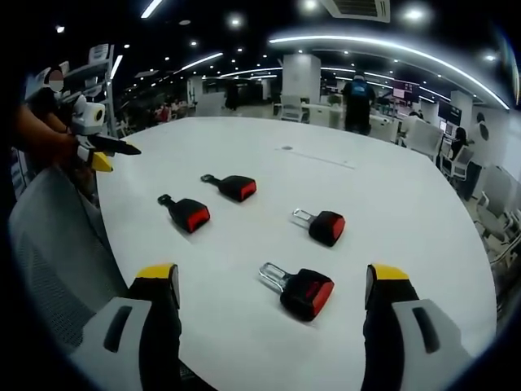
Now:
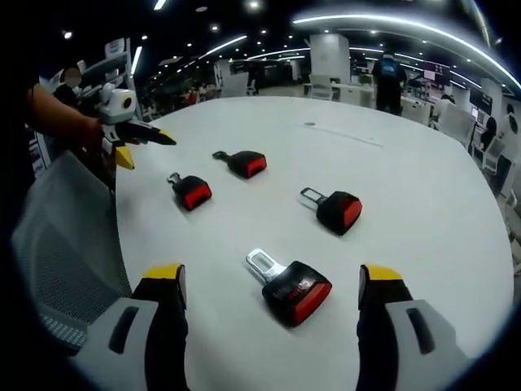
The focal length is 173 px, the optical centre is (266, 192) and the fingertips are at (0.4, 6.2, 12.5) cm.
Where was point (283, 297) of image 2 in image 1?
[301, 297]
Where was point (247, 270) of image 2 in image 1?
[260, 281]
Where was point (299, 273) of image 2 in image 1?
[308, 277]
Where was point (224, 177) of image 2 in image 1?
[216, 200]
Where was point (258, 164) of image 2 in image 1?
[250, 188]
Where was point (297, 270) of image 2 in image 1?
[306, 275]
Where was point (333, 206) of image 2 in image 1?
[323, 223]
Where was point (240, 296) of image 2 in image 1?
[257, 304]
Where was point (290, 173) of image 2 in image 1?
[277, 196]
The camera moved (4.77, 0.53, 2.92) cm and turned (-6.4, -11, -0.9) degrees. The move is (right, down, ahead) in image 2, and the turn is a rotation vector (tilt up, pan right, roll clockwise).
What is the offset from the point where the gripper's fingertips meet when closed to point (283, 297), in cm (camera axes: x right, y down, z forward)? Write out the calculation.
Same point in image 1: (301, 297)
Lens distortion: too large to triangulate
Depth by eye: about 11.9 cm
Right of the camera: about 1.4 cm
Down from the camera: about 8.4 cm
Offset = (right, down, depth) - fingertips = (1.4, 8.4, 11.9) - (0.4, 6.2, 12.5) = (1.0, 2.2, -0.6) cm
Between the fingers? no
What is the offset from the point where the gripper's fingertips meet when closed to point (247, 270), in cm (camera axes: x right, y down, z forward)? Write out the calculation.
Same point in image 1: (260, 281)
Lens distortion: small
Corrected for the turn = (260, 281) rotated by (6.4, 11, 0.9) degrees = (292, 259)
Disparity in x = 292 - 247 = 45 px
Pixels from centre = 292 - 266 = 26 px
Depth = (focal length * move right - pixels from centre * move ahead) / disparity = (173 * 4.77 - 26 * 2.92) / 45 = (825.21 - 75.92) / 45 = 749.29 / 45 = 16.7 cm
Right of the camera: about -1.9 cm
Down from the camera: about 8.0 cm
Offset = (right, down, depth) - fingertips = (-1.9, 8.0, 16.7) - (0.4, 6.2, 12.5) = (-2.3, 1.8, 4.2) cm
Between the fingers? no
